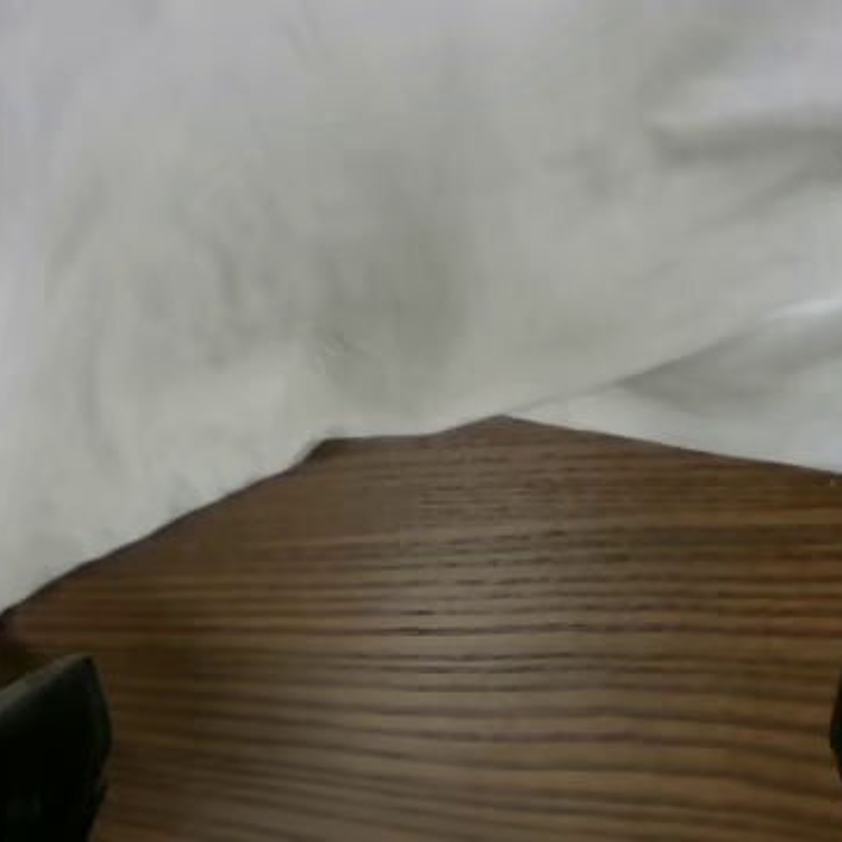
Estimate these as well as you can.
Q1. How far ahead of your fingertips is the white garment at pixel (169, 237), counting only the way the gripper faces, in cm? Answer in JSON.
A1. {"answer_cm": 12.0}

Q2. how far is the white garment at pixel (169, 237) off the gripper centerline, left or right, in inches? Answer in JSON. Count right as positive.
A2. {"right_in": -3.2}

